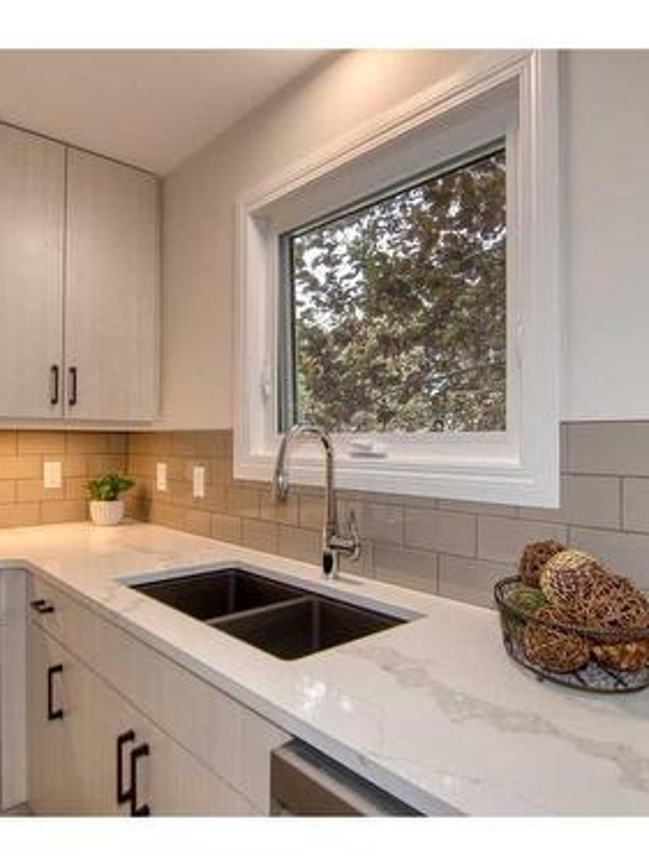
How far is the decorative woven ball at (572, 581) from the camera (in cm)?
80.0
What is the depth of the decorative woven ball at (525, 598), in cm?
84.5
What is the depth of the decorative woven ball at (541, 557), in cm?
91.9
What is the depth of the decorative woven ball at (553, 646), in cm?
76.7
